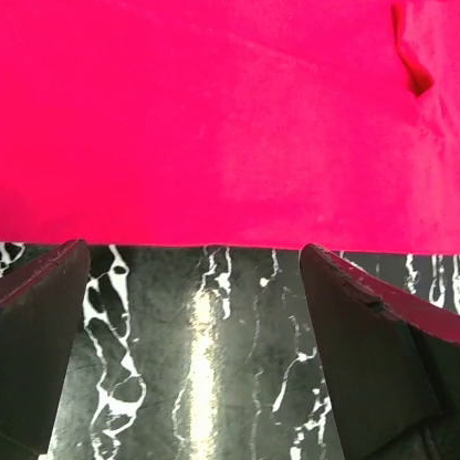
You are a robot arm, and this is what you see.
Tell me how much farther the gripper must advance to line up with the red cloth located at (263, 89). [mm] 168
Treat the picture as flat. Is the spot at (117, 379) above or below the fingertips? below
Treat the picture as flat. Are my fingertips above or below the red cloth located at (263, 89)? below
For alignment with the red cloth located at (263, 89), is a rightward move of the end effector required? yes
